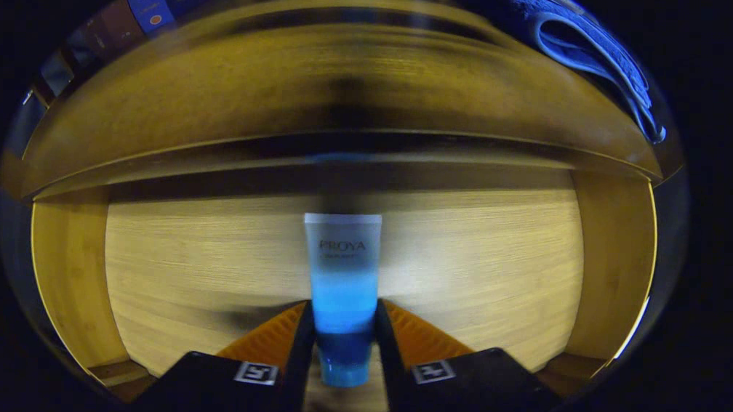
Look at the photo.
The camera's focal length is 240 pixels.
Question: So how far away from us is pixel <502, 314> in this picture? Answer in a sentence.
Answer: Relative to the camera, pixel <502, 314> sits at a depth of 0.147 m.

Question: What depth does the camera see the white-to-blue cosmetic tube at? Answer in a sentence.
Answer: In this image, the depth of the white-to-blue cosmetic tube is roughly 0.112 m.

Question: I want to know how far pixel <469, 270> is from the camera. Tell me briefly.
Answer: The picture puts pixel <469, 270> at a depth of 0.146 m.

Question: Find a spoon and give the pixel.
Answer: There isn't a spoon in this view.

Question: Is there an open wooden drawer in this image?
Answer: yes

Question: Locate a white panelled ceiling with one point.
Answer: I don't see any white panelled ceiling in this image.

